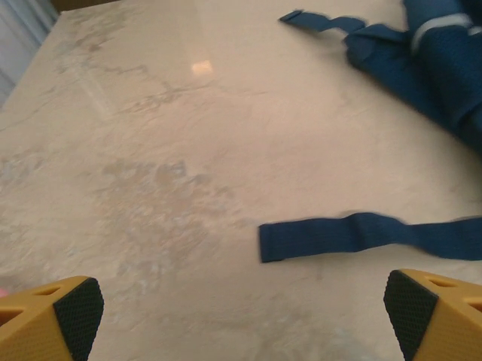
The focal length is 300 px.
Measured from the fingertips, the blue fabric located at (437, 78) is 0.21 m away.
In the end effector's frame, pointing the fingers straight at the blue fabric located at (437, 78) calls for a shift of 0.14 m right and 0.05 m up.
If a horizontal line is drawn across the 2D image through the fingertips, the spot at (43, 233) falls above it.
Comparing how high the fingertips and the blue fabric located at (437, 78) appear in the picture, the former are lower.
